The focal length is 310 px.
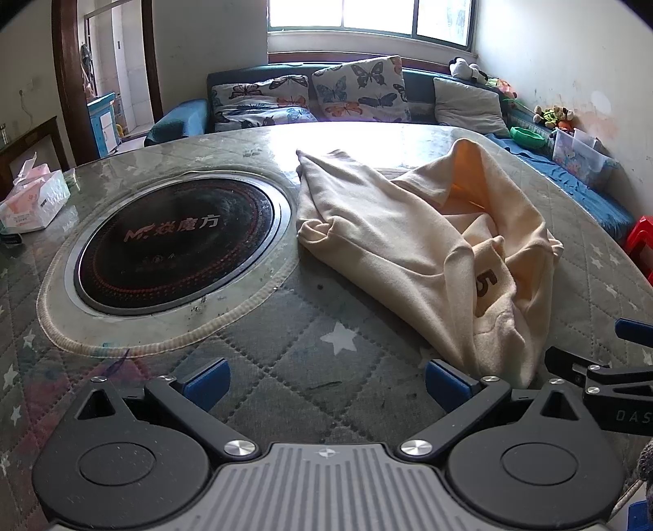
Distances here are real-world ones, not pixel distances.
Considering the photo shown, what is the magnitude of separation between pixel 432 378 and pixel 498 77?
309.4 cm

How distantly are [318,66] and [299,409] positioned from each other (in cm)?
206.9

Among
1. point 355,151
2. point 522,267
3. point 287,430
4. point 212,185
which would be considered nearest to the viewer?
point 287,430

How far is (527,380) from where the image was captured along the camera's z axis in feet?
0.444

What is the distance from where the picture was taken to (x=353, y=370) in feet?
0.574

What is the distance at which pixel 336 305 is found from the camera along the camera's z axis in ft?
0.691

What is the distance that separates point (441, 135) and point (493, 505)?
64.0 cm

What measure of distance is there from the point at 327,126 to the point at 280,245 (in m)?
0.393

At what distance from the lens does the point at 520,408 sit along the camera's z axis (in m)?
0.078

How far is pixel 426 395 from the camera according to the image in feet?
0.532

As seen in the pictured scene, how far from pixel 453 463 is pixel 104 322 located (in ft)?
0.819

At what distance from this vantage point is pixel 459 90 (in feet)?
5.547

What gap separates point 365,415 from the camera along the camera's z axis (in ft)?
0.508

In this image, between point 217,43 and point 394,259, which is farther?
point 217,43

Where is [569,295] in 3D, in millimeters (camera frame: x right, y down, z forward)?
(228, 7, 220)

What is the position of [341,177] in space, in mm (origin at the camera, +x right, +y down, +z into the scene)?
(15, -129, 335)

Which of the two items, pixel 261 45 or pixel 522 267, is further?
pixel 261 45

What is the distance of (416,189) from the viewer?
0.957 ft

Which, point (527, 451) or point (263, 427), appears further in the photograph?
point (263, 427)

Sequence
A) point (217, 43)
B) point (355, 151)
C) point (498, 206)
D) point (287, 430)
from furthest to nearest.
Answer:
point (217, 43)
point (355, 151)
point (498, 206)
point (287, 430)

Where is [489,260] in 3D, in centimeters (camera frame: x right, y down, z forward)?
(10.9, -1.9, 18.4)

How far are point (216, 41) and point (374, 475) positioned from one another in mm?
2243

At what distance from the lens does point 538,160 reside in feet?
4.665
